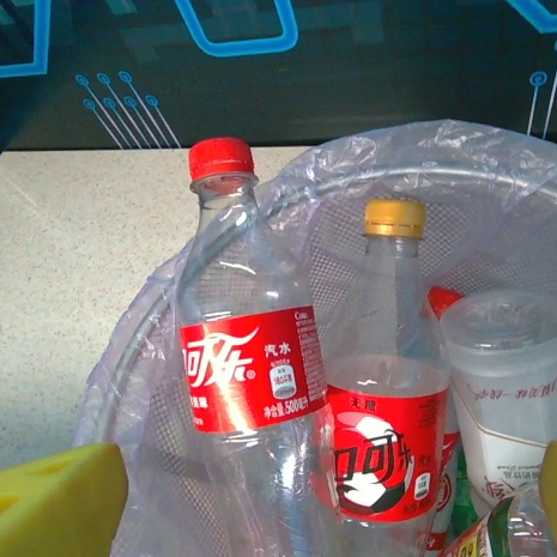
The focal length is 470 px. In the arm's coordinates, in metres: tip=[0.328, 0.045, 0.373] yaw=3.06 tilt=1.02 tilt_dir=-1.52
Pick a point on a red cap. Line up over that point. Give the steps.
Red cap: at (212, 156)
Spot straight below the gripper: (399, 530)
Error right in the picture ≈ -0.062 m
Error up in the picture ≈ 0.144 m
Picture right, in the arm's axes = (cos(yaw), sin(yaw)) = (cos(3.06), sin(3.06)) = (-0.997, 0.082)
Picture up, in the arm's axes = (-sin(yaw), cos(yaw)) = (-0.082, -0.997)
Move = error right × picture right + error up × picture up = -0.062 × (-0.997, 0.082) + 0.144 × (-0.082, -0.997) = (0.050, -0.149) m
Goal = tip + move = (0.328, 0.045) + (0.050, -0.149) = (0.378, -0.104) m
Distance to move = √(0.050² + (-0.149)²) = 0.157 m
Lined up before the move (within 0.02 m)? 0.157 ≥ 0.02, so no
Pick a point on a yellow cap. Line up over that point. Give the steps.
Yellow cap: at (393, 218)
Spot straight below the gripper: (399, 530)
Error right in the picture ≈ 0.014 m
Error up in the picture ≈ 0.131 m
Picture right, in the arm's axes = (cos(yaw), sin(yaw)) = (cos(3.06), sin(3.06)) = (-0.997, 0.082)
Picture up, in the arm's axes = (-sin(yaw), cos(yaw)) = (-0.082, -0.997)
Move = error right × picture right + error up × picture up = 0.014 × (-0.997, 0.082) + 0.131 × (-0.082, -0.997) = (-0.025, -0.129) m
Goal = tip + move = (0.328, 0.045) + (-0.025, -0.129) = (0.303, -0.084) m
Distance to move = √((-0.025)² + (-0.129)²) = 0.131 m
Lined up before the move (within 0.02 m)? 0.131 ≥ 0.02, so no
